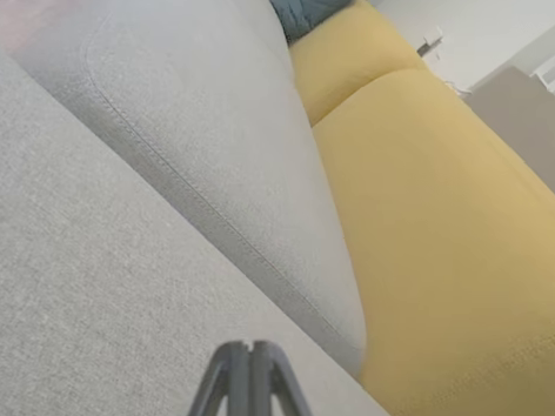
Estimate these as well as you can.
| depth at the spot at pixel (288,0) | 244.5 cm |
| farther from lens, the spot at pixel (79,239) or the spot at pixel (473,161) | the spot at pixel (473,161) |
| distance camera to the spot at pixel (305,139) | 121.6 cm |
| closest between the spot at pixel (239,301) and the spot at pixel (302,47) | the spot at pixel (239,301) |
